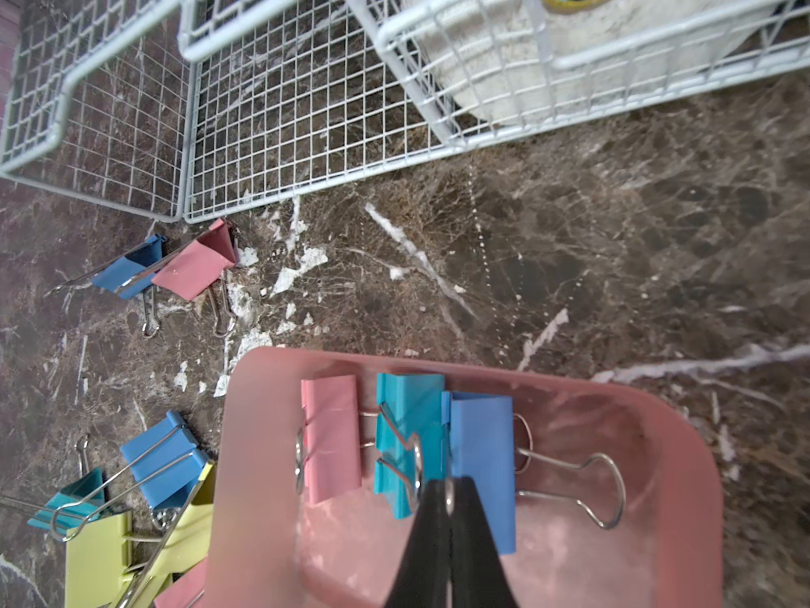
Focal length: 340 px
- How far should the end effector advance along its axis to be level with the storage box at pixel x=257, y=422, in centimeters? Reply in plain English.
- Along the tool axis, the storage box sits beyond the tool tip by 6.2 cm.
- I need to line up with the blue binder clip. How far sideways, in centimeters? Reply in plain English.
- The TCP must translate sideways to align with the blue binder clip, by 1.4 cm right.
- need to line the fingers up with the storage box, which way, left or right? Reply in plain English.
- To bring the tool in line with the storage box, nudge it left.
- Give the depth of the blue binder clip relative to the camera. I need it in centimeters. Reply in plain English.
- From where the picture was taken, the blue binder clip is about 12.6 cm away.
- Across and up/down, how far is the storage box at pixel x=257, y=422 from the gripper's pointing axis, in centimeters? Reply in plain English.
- The in-plane displacement from the gripper axis to the storage box at pixel x=257, y=422 amounts to 9.3 cm left and 3.5 cm down.
